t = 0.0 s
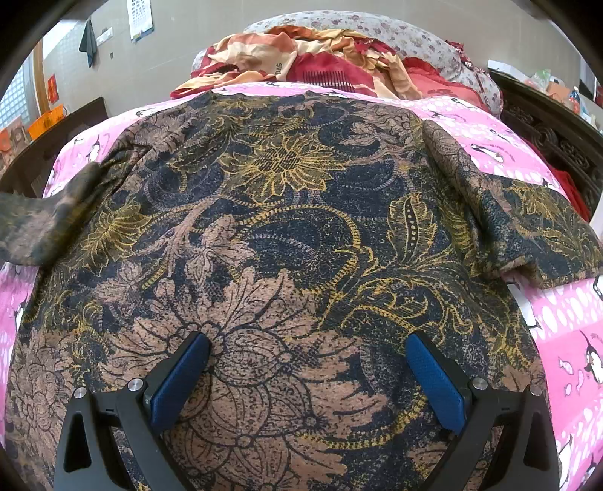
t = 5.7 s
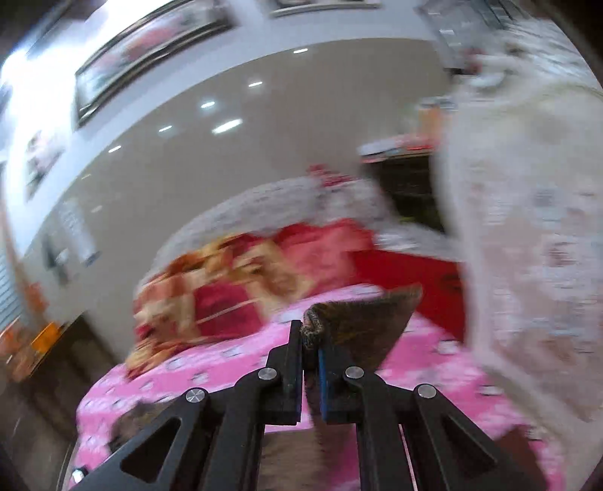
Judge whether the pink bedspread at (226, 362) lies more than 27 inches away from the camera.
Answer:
no
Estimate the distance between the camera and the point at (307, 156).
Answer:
I'd estimate 44.1 inches.
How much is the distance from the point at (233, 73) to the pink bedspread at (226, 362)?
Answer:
It's about 52.8 inches.
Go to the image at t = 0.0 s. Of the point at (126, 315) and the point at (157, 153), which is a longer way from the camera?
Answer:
The point at (157, 153) is the more distant one.
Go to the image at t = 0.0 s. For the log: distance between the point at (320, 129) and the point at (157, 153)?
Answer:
Straight line: 6.6 inches.
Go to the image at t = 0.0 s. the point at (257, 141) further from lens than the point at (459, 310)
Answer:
yes
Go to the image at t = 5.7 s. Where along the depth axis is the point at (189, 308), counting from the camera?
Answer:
30.5 inches from the camera.
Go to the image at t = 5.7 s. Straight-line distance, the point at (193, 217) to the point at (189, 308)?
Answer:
I'd say 22.2 inches.
